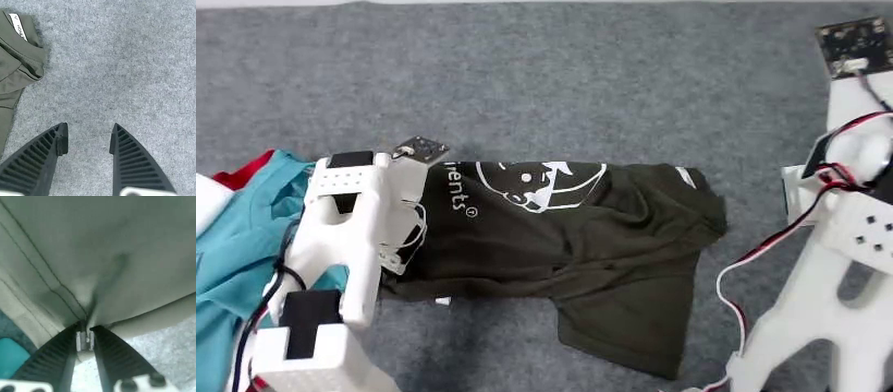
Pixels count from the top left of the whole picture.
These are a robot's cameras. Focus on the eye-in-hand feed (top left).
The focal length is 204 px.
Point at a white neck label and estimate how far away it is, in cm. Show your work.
Location: (19, 26)
Endpoints: (12, 13), (23, 38)
Span in the image = √((23 − 12)² + (38 − 13)²) = 27 px
Physical span ≈ 3.3 cm
Depth = focal length × physical span / span in the image = 204 × 3.3 / 27 = 24.9 cm
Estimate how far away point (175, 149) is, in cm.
33.6
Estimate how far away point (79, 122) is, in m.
0.298
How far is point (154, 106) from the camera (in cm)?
32.3
